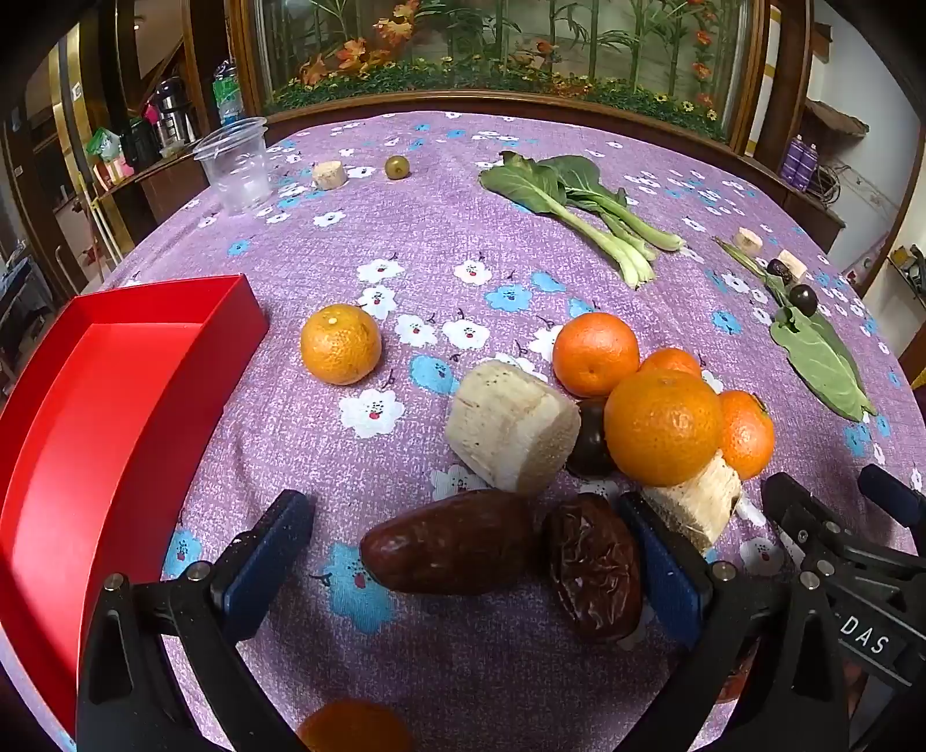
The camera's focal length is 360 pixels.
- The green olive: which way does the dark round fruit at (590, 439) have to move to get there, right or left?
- left
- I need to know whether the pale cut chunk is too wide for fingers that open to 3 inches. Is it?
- no
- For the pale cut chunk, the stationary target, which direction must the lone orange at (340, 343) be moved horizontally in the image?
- right
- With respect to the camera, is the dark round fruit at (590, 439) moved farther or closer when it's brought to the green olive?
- farther
